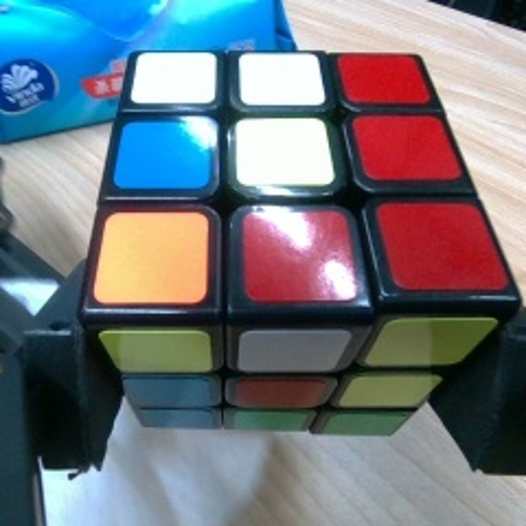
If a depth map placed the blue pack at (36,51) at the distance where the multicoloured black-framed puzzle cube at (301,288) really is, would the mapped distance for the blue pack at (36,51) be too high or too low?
too low

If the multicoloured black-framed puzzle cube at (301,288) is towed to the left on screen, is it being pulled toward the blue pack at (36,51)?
yes

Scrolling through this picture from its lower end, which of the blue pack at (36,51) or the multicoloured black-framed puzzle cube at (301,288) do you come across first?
the multicoloured black-framed puzzle cube

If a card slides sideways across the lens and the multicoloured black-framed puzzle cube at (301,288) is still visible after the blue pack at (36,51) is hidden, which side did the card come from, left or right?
left

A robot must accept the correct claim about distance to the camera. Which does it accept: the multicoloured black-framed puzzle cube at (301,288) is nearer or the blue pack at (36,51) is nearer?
the multicoloured black-framed puzzle cube is nearer

